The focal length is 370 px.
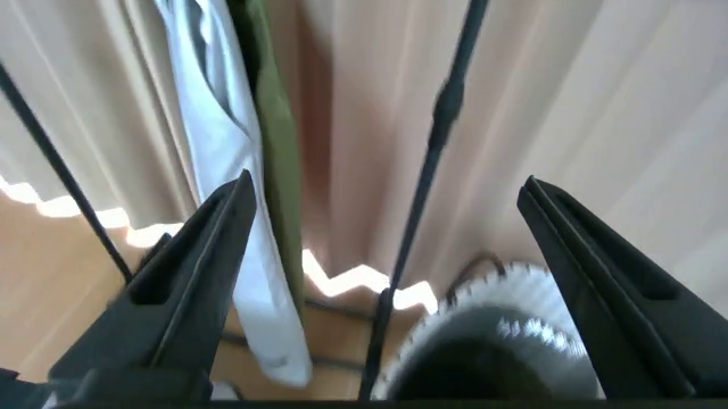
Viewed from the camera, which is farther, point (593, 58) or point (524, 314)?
point (524, 314)

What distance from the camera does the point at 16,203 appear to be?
1198 mm

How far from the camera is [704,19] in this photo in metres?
0.525

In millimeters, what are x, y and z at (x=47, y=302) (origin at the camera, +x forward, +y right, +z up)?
(1022, -882, -272)

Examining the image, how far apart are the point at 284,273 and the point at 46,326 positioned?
88.7 cm

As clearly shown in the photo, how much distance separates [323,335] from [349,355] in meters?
0.087

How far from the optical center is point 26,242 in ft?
3.691

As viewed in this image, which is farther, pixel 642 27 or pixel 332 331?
pixel 332 331

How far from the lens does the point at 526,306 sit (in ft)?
2.671

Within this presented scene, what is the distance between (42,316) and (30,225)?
34.0 centimetres

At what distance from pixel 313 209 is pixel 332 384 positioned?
0.450 metres

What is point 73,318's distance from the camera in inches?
39.49

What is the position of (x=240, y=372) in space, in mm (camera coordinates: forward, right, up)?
(965, -320, -437)

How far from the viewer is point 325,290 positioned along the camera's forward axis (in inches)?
42.81

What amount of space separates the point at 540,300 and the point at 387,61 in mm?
572

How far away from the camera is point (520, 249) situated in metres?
0.943

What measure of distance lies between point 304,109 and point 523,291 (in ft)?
1.897

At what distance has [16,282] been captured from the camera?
1.050 meters

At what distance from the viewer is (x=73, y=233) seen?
1.157 m

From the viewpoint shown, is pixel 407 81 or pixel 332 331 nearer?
pixel 407 81

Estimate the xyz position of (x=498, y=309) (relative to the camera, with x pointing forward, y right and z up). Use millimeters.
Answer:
(835, 307, -236)
